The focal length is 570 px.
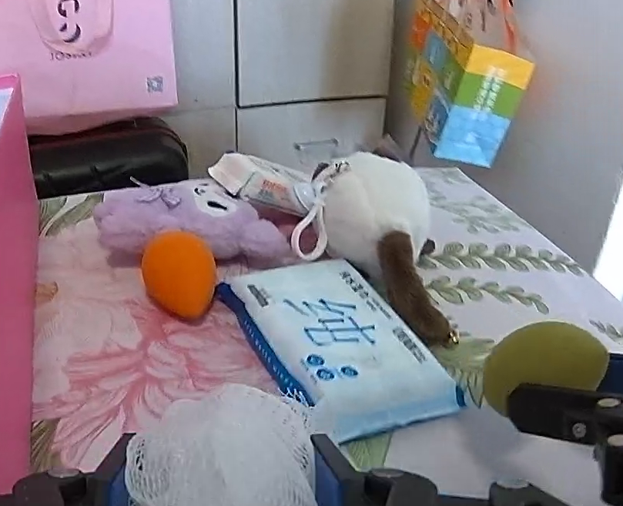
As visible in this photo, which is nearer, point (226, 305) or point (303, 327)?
point (303, 327)

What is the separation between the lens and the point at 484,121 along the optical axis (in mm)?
830

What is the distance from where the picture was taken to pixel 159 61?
0.852 m

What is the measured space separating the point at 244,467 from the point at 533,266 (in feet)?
1.083

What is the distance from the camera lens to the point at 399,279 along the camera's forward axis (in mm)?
304

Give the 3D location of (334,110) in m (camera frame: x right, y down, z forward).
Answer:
(0.055, -0.305, 1.210)

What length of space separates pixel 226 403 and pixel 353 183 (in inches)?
8.56

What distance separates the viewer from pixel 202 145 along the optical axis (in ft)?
3.680

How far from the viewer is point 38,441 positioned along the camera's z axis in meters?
0.220

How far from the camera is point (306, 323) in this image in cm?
27.6

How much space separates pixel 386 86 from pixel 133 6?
59.9 cm

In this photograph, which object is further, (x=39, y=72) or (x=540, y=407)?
(x=39, y=72)

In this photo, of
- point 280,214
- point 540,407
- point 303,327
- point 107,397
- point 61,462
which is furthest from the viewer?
point 280,214

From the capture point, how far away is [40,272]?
33.1cm

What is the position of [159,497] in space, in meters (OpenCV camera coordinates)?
(-0.030, 0.049, 0.106)

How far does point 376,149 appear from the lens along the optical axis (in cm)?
124.4

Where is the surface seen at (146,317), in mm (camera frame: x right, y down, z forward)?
(-89, 35, 304)

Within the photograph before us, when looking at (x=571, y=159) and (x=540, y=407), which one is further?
(x=571, y=159)

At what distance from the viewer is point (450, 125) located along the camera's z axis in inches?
33.03

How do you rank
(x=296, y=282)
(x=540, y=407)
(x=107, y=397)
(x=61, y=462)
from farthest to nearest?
(x=296, y=282) > (x=107, y=397) > (x=61, y=462) > (x=540, y=407)

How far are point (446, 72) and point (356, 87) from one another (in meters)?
0.390

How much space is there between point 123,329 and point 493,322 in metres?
0.210

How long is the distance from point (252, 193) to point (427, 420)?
7.19 inches
